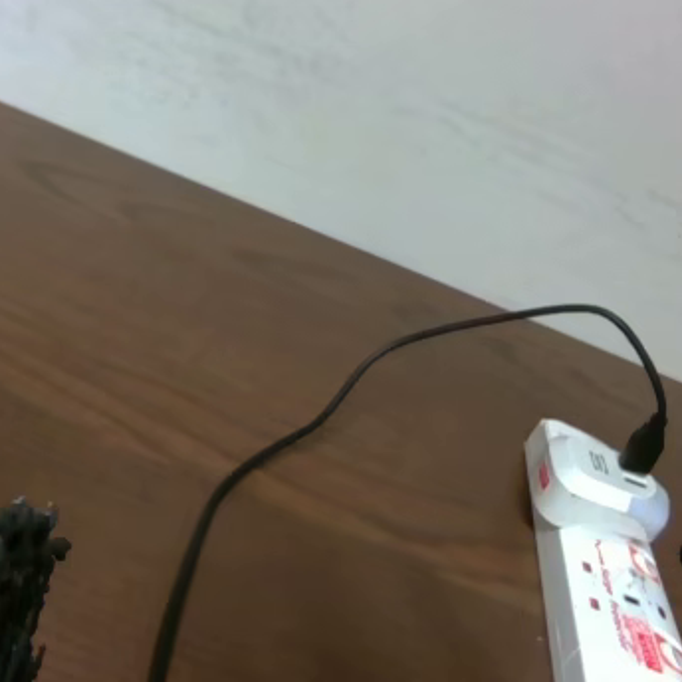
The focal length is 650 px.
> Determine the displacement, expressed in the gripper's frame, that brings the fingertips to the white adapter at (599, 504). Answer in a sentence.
Move 128 mm to the right, 155 mm down and 195 mm forward.
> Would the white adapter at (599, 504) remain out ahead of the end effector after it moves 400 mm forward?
No.
